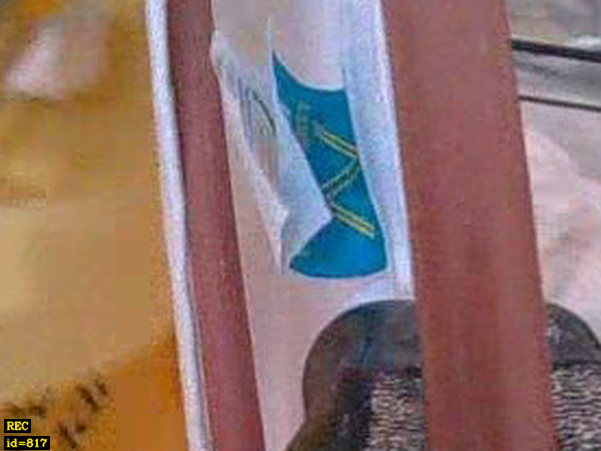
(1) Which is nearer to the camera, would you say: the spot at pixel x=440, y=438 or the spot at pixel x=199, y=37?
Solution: the spot at pixel x=440, y=438
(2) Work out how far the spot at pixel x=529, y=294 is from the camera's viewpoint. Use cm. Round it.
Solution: 6 cm
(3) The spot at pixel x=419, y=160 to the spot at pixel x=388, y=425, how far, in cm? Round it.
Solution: 2 cm
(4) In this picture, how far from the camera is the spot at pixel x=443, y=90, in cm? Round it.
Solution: 6 cm
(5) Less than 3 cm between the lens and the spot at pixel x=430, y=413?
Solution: no
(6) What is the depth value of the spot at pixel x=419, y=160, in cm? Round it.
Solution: 6 cm
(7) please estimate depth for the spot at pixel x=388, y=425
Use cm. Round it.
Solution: 7 cm
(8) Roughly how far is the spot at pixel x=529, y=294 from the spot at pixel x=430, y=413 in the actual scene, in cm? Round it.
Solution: 1 cm
